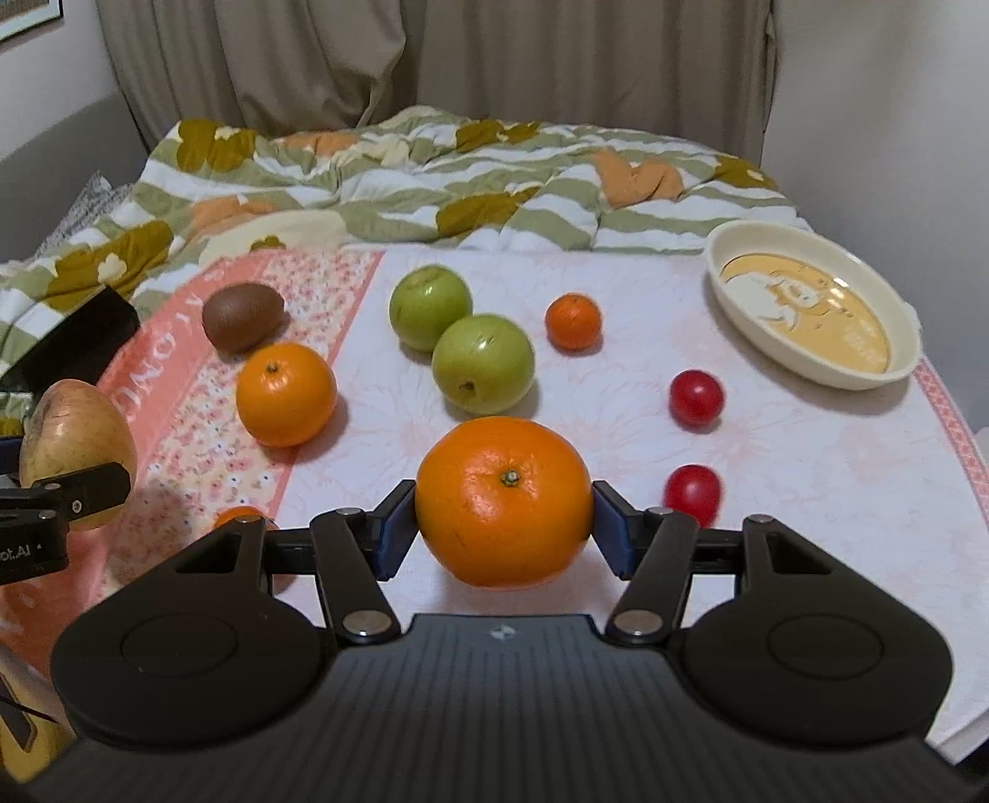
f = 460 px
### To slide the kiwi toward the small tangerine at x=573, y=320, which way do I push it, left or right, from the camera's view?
right

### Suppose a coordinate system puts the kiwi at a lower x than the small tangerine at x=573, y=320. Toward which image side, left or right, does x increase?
right

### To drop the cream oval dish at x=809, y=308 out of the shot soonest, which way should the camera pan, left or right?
left

